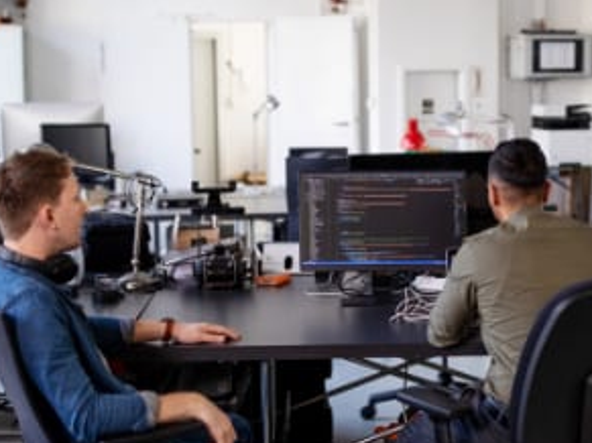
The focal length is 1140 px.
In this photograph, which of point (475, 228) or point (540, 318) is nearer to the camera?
point (540, 318)

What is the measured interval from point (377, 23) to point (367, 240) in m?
5.77

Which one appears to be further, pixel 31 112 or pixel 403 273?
pixel 31 112

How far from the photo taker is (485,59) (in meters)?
9.45

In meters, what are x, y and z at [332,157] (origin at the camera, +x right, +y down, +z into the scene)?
(0.15, -0.26, 4.58)

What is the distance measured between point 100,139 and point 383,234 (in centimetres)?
298

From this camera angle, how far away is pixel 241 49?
1190cm

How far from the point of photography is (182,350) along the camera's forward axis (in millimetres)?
3074

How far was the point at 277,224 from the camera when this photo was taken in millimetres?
5620

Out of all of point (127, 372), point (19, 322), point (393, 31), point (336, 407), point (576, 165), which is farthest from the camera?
point (393, 31)

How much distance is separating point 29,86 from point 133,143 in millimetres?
1027

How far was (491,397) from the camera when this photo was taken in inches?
114

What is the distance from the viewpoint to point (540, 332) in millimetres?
2505

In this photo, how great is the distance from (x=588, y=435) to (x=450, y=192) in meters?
1.33

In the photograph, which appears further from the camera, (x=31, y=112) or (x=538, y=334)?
(x=31, y=112)

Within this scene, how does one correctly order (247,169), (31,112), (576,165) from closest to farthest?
(31,112) → (576,165) → (247,169)

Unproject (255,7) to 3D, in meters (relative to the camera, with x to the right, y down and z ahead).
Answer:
(-0.37, -1.94, 10.22)

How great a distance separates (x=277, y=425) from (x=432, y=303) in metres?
0.87

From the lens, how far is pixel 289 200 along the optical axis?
4558 millimetres

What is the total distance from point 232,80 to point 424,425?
9.25 m

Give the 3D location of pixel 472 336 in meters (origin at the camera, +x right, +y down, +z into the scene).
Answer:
(0.49, 0.31, 3.12)

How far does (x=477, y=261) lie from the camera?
289 centimetres

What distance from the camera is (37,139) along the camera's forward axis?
6103 millimetres
